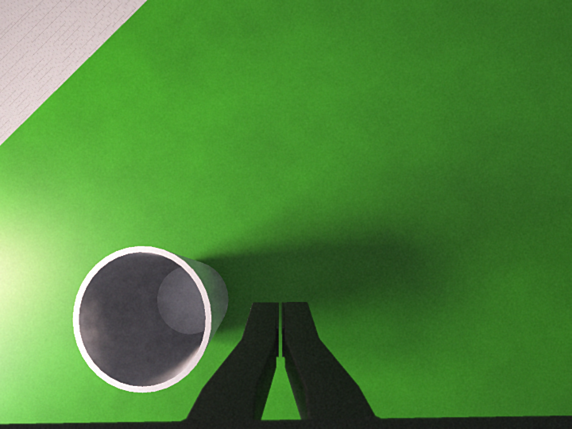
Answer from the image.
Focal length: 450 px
Question: What's the distance to the spot at pixel (312, 37) from the camera position? Report lengths in centimetres.
Answer: 31.6 cm

Question: Along the viewing direction, how far away is the cup @ (147, 317)? Report lengths in centimetres.
Answer: 29.8 cm

Question: Let me know the depth of the spot at pixel (406, 117). Report lengths in centimetres.
Answer: 30.5 cm

